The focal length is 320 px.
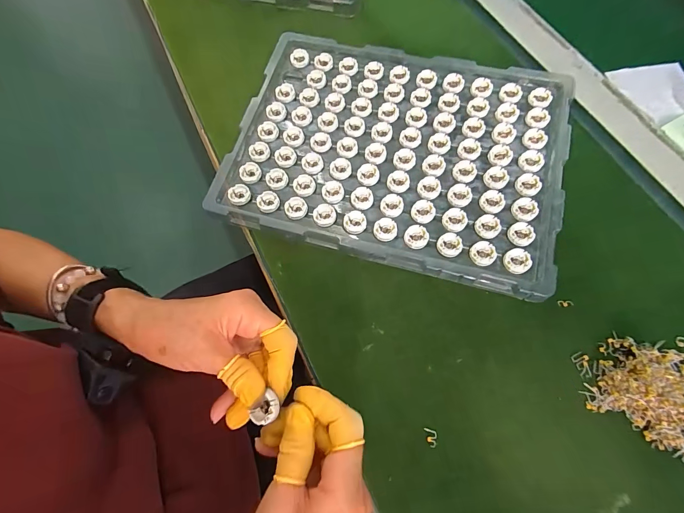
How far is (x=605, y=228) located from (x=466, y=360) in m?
0.187

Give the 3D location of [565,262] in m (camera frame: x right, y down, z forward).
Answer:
(0.208, 0.005, 0.302)

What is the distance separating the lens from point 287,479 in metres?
0.189

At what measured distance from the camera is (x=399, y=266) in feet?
1.037

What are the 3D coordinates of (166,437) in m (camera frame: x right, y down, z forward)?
(-0.167, 0.173, 0.310)

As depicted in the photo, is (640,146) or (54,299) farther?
(640,146)

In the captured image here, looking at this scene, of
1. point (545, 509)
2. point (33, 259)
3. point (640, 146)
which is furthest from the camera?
point (640, 146)

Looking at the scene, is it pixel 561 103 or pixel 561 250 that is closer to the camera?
pixel 561 250

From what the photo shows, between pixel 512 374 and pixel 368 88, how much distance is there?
1.098 ft

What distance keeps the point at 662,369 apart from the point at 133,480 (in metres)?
0.416

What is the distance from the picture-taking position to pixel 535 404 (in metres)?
0.274

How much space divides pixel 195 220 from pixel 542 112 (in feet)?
5.557

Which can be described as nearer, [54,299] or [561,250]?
[54,299]

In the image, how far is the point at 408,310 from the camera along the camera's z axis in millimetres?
303

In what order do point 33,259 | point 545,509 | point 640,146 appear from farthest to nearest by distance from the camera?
1. point 640,146
2. point 33,259
3. point 545,509

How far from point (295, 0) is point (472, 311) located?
18.20 inches

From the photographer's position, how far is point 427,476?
10.20 inches

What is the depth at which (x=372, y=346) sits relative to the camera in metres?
0.298

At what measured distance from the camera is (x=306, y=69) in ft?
1.300

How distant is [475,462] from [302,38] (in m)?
0.484

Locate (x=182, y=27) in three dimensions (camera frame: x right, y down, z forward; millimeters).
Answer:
(-233, -336, 475)

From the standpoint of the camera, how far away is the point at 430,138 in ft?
1.152

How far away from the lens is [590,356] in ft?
0.918
